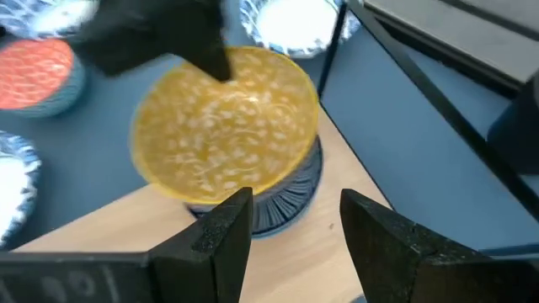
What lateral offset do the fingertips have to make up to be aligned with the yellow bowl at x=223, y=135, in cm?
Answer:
From here, 5.0 cm to the left.
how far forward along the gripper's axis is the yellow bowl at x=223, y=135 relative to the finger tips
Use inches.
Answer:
Roughly 4.5 in ahead of the tips.
